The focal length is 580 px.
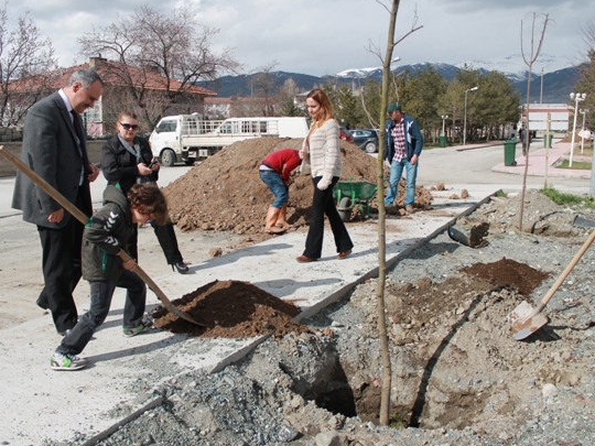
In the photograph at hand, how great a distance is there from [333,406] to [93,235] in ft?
6.70

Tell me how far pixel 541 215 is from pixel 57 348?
7.19 metres

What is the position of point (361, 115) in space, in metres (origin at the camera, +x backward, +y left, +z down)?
(-49.84, -5.54, -9.29)

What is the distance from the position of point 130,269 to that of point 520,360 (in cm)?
278

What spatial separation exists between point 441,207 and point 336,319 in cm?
599

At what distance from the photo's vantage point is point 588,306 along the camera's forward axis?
5127 mm

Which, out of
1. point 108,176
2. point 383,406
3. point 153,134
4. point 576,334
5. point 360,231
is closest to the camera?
point 383,406

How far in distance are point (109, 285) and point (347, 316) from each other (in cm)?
205

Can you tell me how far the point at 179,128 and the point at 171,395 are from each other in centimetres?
2145

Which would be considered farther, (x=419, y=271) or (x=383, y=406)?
(x=419, y=271)

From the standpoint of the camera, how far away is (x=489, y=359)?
4200 mm

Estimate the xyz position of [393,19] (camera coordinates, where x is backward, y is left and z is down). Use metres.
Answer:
(-3.07, -0.51, -1.08)

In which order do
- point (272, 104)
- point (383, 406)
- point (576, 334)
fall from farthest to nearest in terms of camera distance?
point (272, 104)
point (576, 334)
point (383, 406)

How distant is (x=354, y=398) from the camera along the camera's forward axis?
417 centimetres

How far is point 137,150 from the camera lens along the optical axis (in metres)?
5.49

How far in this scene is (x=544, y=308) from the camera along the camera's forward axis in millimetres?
4998

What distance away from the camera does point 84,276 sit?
3.50 meters

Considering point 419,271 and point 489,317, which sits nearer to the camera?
point 489,317

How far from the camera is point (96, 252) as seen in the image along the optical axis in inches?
136

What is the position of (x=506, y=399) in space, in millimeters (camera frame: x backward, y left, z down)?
(-3809, -1361, 1149)

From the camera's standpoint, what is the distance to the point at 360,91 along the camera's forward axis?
11.7 feet

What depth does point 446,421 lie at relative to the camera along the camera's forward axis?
396cm
